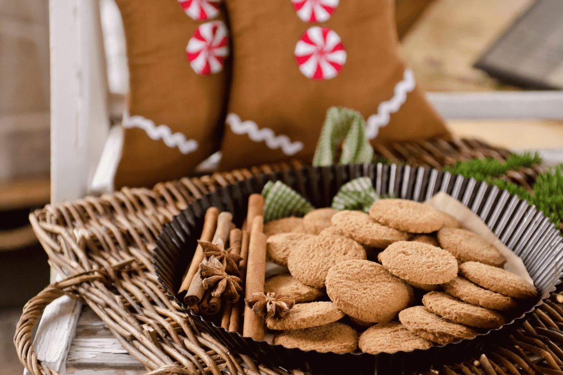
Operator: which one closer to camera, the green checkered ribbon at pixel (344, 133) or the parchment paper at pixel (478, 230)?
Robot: The parchment paper.
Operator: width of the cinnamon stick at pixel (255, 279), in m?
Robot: Approx. 0.011 m.
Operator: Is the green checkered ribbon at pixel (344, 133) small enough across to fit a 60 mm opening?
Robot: Yes.
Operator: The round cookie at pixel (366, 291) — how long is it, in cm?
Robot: Approx. 4.8 cm.
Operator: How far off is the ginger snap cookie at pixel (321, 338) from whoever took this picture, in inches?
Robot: Approx. 13.6 in.
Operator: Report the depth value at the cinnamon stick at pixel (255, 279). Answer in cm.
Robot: Approx. 38.1 cm.
